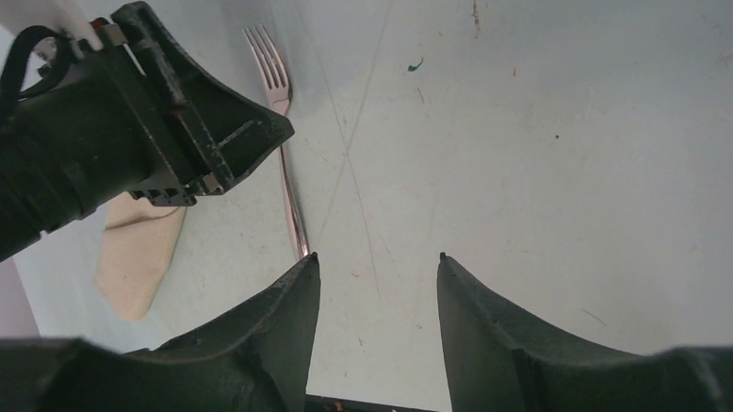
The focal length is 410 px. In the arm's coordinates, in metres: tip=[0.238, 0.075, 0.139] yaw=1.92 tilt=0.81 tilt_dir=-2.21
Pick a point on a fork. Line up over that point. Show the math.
Fork: at (266, 55)
Going straight down, the gripper lands at: (480, 199)
Gap right in the image: about -0.172 m
Gap up in the image: about 0.098 m
Image right, in the arm's axes = (cos(yaw), sin(yaw)) = (cos(1.92), sin(1.92)) = (-0.342, 0.940)
Image up, in the arm's axes = (-sin(yaw), cos(yaw)) = (-0.940, -0.342)
Move = gap right * image right + gap up * image up = -0.172 * (-0.342, 0.940) + 0.098 * (-0.940, -0.342) = (-0.033, -0.195) m
Target = tip + move = (0.238, 0.075) + (-0.033, -0.195) = (0.205, -0.120) m
Length of the move = sqrt((-0.033)^2 + (-0.195)^2) = 0.198 m
Lined up before moving (within 0.02 m)? 0.198 >= 0.02, so no
